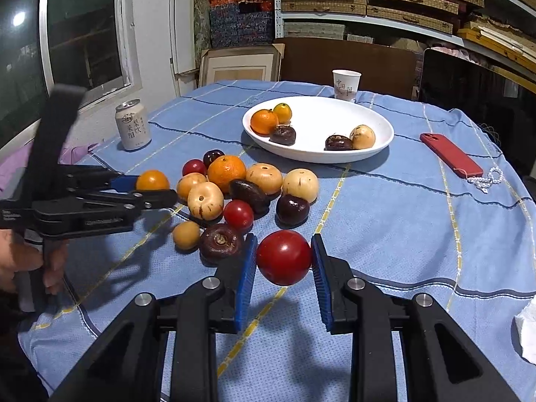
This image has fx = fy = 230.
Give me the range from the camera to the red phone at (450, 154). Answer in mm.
Roughly 342 mm.

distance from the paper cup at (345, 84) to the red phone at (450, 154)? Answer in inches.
Around 11.7 in.

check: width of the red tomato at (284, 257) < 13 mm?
No

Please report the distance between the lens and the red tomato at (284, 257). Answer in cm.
Looks like 10.5 cm.

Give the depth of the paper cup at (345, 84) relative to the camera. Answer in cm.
The paper cup at (345, 84) sits about 51.1 cm away.

